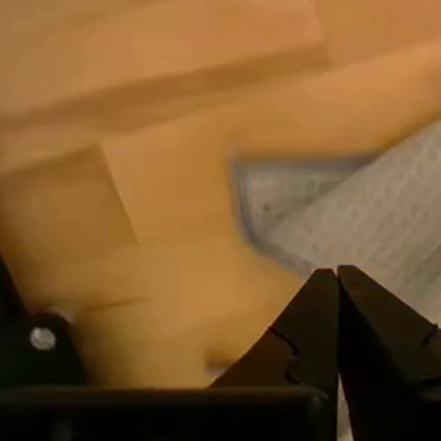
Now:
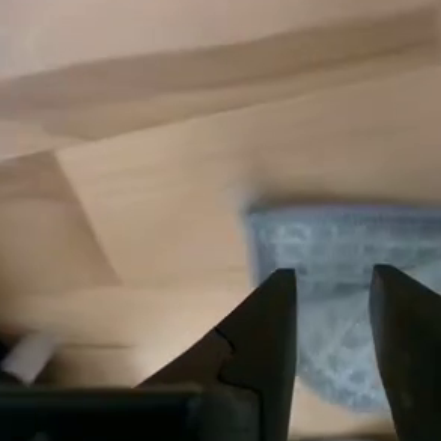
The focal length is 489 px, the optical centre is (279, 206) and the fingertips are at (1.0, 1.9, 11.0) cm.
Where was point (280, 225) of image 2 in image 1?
[253, 175]
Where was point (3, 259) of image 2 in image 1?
[47, 235]
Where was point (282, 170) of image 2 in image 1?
[249, 139]
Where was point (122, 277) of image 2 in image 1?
[140, 237]
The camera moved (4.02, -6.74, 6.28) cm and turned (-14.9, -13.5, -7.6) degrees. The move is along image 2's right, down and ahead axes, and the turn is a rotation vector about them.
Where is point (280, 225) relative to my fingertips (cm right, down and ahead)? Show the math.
Same point in image 1: (253, 175)
Lens distortion: small
Without the rotation = (253, 175) rotated by (14.9, 13.5, 7.6) degrees = (385, 45)
Shift in y = 45 - 225 = -180 px
Pixels from centre = 45 - 206 = -161 px
Depth = (focal length * move down - pixels from centre * move ahead) / shift = (489 * (-6.74) - (-161) * 6.28) / (-180) = (-3295.86 - (-1011.08)) / (-180) = -2284.78 / (-180) = 12.7 cm
Right of the camera = (x - centre x) * depth / focal length = (280 - 279) * 12.7 / 489 = 0.0 cm
Down from the camera = (y - centre y) * depth / focal length = (225 - 206) * 12.7 / 489 = 0.5 cm
From the fingertips = (right, down, depth) - fingertips = (0.0, 0.5, 12.7) - (1.0, 1.9, 11.0) = (-1.0, -1.4, 1.7) cm
Between the fingers? no
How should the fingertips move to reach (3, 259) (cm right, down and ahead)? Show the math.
Same point in image 1: (47, 235)
Lens distortion: small
Without the rotation = (47, 235) rotated by (14.9, 13.5, 7.6) degrees = (179, 87)
Shift in x = 179 - 3 = 176 px
Pixels from centre = 179 - 279 = -100 px
Depth = (focal length * move right - pixels from centre * move ahead) / shift = (489 * 4.02 - (-100) * 6.28) / 176 = (1965.78 - (-628)) / 176 = 2593.78 / 176 = 14.7 cm
Right of the camera = (x - centre x) * depth / focal length = (3 - 279) * 14.7 / 489 = -8.3 cm
Down from the camera = (y - centre y) * depth / focal length = (259 - 206) * 14.7 / 489 = 1.6 cm
From the fingertips = (right, down, depth) - fingertips = (-8.3, 1.6, 14.7) - (1.0, 1.9, 11.0) = (-9.3, -0.3, 3.7) cm
Between the fingers? no
